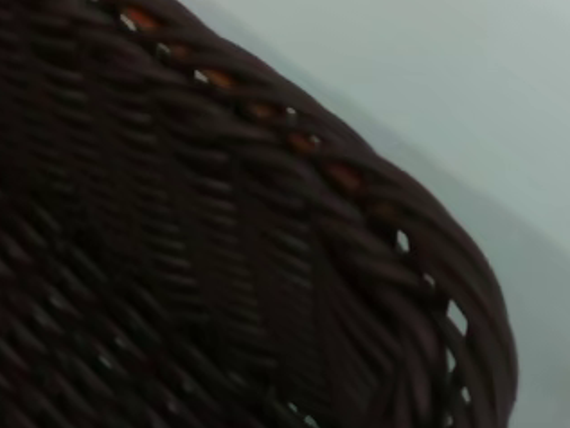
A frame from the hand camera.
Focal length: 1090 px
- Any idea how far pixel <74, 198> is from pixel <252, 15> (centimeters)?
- ~8.5 cm.
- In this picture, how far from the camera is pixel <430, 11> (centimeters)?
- ~31.4 cm.
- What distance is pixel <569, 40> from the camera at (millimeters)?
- ~298 mm.
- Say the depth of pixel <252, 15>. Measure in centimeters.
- ~32.7 cm.
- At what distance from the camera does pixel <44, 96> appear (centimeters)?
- ~24.9 cm.
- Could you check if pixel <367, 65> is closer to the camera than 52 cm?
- Yes.
